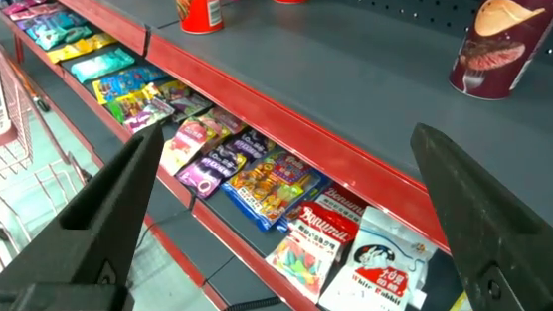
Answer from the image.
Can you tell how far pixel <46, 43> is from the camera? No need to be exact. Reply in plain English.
Pixel <46, 43> appears at a camera distance of 127 cm.
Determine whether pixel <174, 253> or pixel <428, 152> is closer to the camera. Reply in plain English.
Of the two, pixel <174, 253> and pixel <428, 152>, the one nearest the camera is pixel <428, 152>.
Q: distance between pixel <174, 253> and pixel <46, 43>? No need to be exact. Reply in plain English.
Measured in 3D, the distance from pixel <174, 253> to pixel <46, 43> is 99 cm.
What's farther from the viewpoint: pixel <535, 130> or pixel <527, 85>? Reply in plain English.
Comparing pixel <535, 130> with pixel <527, 85>, the object at greater depth is pixel <527, 85>.
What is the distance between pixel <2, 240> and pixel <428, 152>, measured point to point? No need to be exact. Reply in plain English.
The distance of pixel <2, 240> from pixel <428, 152> is about 156 cm.
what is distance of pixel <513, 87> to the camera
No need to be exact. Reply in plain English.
The camera is separated from pixel <513, 87> by 36 cm.
